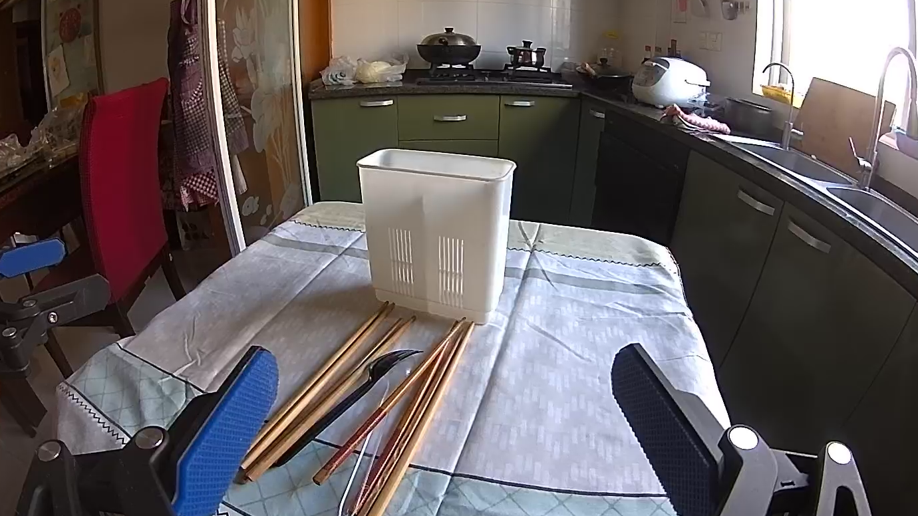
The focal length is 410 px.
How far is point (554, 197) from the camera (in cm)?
201.5
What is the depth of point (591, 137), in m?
1.717
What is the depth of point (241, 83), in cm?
105.8
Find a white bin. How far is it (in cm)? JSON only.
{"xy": [436, 210], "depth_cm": 36.5}
